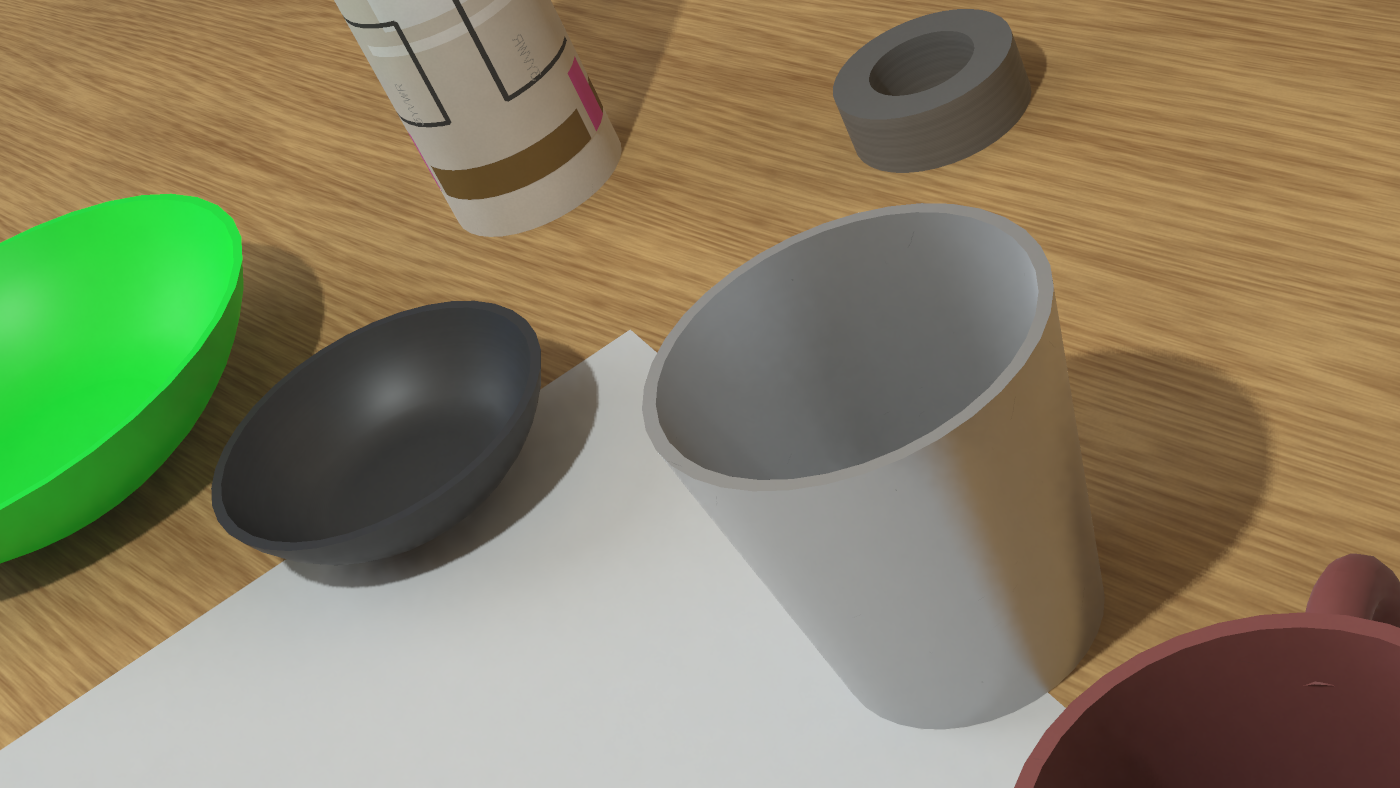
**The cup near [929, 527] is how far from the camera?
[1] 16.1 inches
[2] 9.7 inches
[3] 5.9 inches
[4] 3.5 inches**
[1]

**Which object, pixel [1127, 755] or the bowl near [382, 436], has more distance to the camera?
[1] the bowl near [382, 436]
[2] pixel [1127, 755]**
[1]

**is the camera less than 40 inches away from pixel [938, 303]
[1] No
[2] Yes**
[2]

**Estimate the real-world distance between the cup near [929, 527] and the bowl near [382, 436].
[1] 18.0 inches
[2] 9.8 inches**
[2]

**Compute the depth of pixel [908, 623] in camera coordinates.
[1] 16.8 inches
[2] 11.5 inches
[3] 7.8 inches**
[1]

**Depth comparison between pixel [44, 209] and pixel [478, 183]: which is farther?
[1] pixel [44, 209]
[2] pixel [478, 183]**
[1]

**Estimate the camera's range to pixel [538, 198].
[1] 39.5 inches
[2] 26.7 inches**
[2]

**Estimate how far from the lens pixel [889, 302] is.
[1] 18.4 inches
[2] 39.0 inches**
[1]

